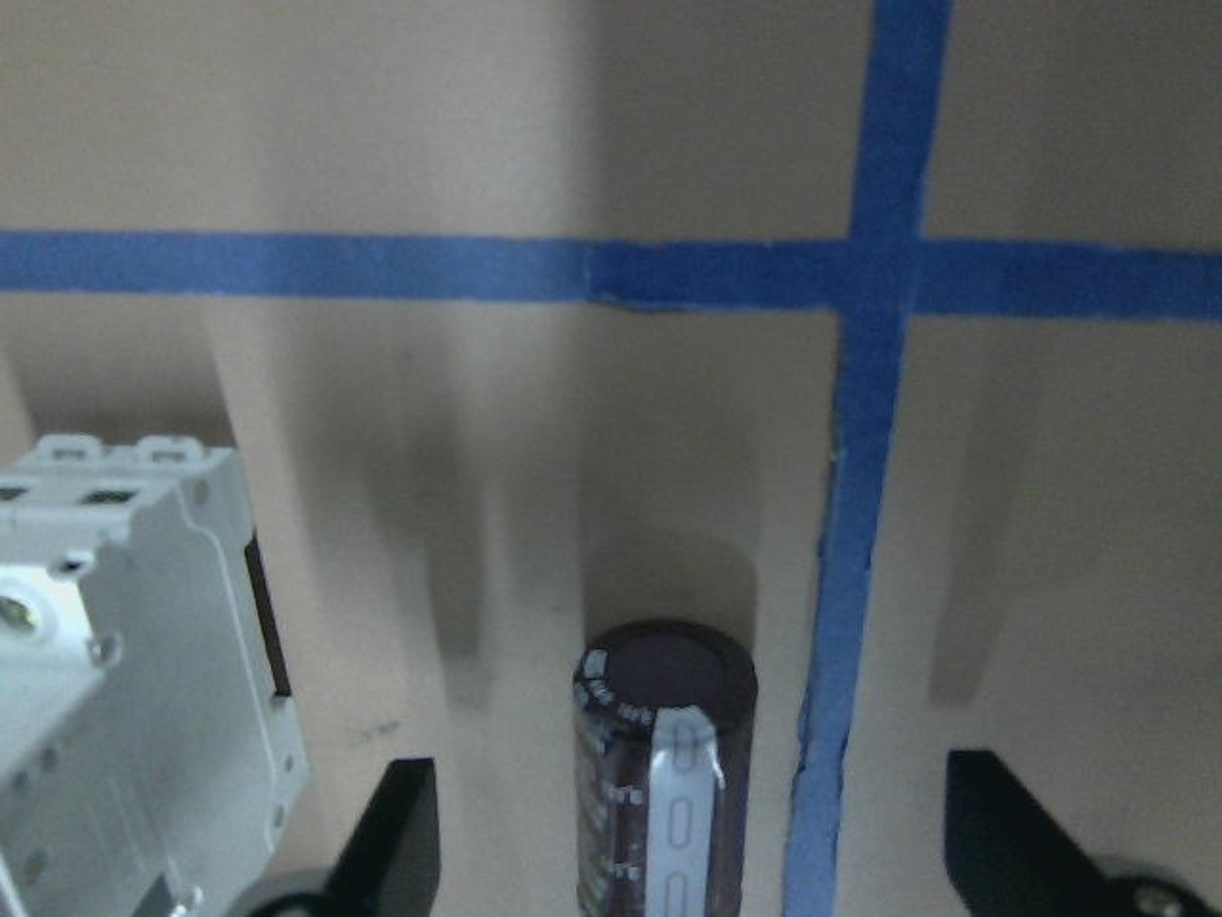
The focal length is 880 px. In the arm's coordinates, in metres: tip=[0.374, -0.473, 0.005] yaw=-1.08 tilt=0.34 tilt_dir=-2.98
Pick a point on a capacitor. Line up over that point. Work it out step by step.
Capacitor: at (663, 688)
Spot straight below the gripper: (684, 778)
Gap right in the image ≈ -0.004 m
Gap up in the image ≈ 0.029 m
Image right, in the arm's axes = (cos(yaw), sin(yaw)) = (cos(-1.08), sin(-1.08)) = (0.471, -0.882)
Image up, in the arm's axes = (-sin(yaw), cos(yaw)) = (0.882, 0.471)
Move = gap right * image right + gap up * image up = -0.004 * (0.471, -0.882) + 0.029 * (0.882, 0.471) = (0.024, 0.017) m
Target = tip + move = (0.374, -0.473) + (0.024, 0.017) = (0.398, -0.456) m
Distance to move = sqrt(0.024^2 + 0.017^2) = 0.029 m
Lined up before moving (within 0.02 m)? 0.029 >= 0.02, so no
